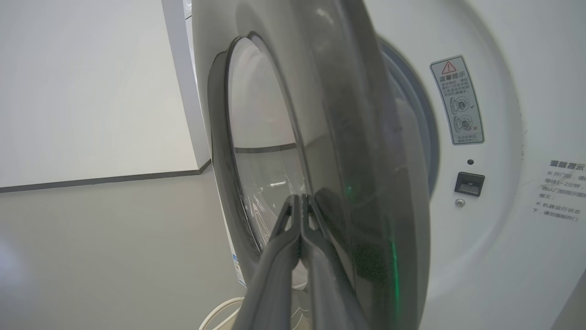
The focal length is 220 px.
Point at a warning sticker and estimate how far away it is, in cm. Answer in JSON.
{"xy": [448, 69], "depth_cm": 17.2}
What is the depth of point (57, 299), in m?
0.591
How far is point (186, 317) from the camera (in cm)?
54.5
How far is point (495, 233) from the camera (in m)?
0.181
